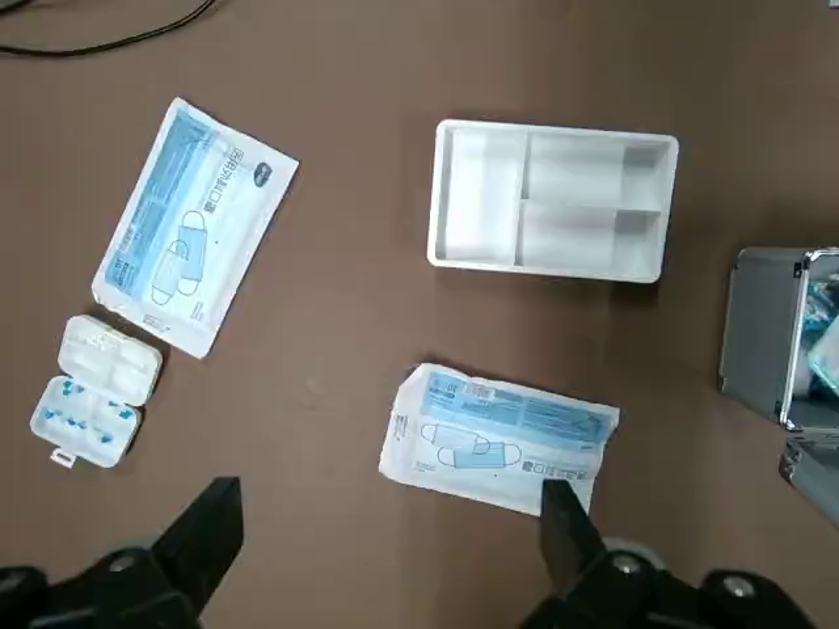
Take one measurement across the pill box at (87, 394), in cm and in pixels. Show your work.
True size: about 11.3 cm
Edge pixels: (51, 381), (140, 415)
Apparent size = sqrt((140 - 51)^2 + (415 - 381)^2) = 95 px
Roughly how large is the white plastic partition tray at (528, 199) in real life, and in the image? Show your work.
True size: about 23.6 cm
Edge pixels: (433, 191), (668, 210)
Apparent size = sqrt((668 - 433)^2 + (210 - 191)^2) = 236 px
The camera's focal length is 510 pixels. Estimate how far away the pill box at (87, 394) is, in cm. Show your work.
Distance = focal length * true size / apparent size = 510 * 11.3 / 95 = 60.7 cm
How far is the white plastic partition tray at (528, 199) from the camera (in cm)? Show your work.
Distance = focal length * true size / apparent size = 510 * 23.6 / 236 = 51.0 cm
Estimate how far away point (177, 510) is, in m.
0.610
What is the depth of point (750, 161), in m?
0.520
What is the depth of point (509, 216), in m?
0.540
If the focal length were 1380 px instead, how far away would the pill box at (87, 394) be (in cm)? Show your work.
Distance = focal length * true size / apparent size = 1380 * 11.3 / 95 = 164.1 cm
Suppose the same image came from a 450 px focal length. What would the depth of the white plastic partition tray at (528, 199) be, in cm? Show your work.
Distance = focal length * true size / apparent size = 450 * 23.6 / 236 = 45.0 cm
